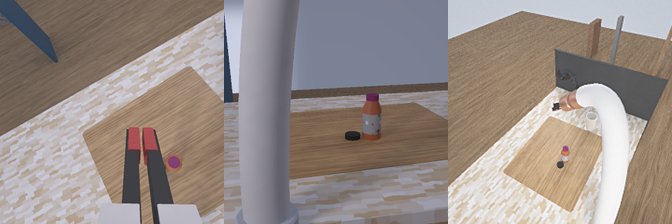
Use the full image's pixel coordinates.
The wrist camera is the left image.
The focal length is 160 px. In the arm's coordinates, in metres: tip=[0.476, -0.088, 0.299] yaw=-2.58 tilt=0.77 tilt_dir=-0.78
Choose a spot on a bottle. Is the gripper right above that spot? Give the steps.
Bottle: at (173, 162)
Going straight down, the gripper lands at: (159, 155)
Gap right in the picture ≈ 0.039 m
Gap up in the picture ≈ -0.023 m
Picture right, in the arm's axes = (cos(yaw), sin(yaw)) = (cos(-2.58), sin(-2.58)) = (-0.846, -0.533)
Picture up, in the arm's axes = (-sin(yaw), cos(yaw)) = (0.533, -0.846)
Move = gap right × picture right + gap up × picture up = 0.039 × (-0.846, -0.533) + (-0.023) × (0.533, -0.846) = (-0.045, -0.001) m
New position = tip + move = (0.476, -0.088) + (-0.045, -0.001) = (0.431, -0.089) m
Distance to move = √((-0.045)² + (-0.001)²) = 0.045 m
Lined up (within 0.02 m)? 0.045 ≥ 0.02, so no
